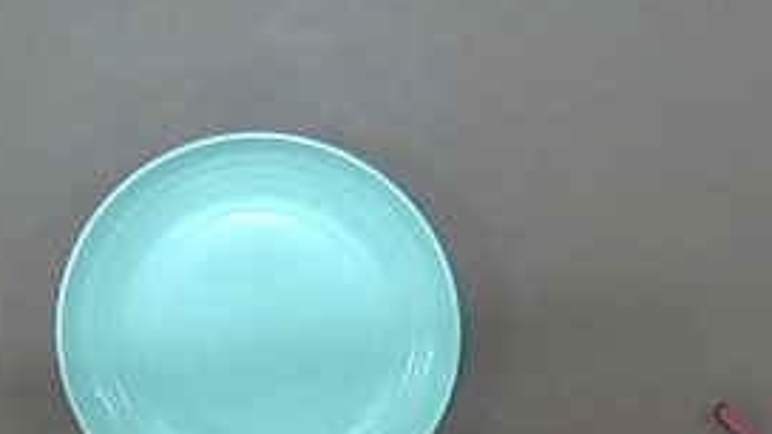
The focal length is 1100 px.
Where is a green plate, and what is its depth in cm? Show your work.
Position in the image: (259, 304)
Endpoints: (58, 331), (458, 331)
Apparent span = 458 − 58 = 400 px
Physical span ≈ 19.7 cm
Depth = focal length × physical span ÷ apparent span = 1100 × 19.7 ÷ 400 = 54.2 cm
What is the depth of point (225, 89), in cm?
54.7
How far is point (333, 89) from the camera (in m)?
0.549
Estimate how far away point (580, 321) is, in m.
0.570
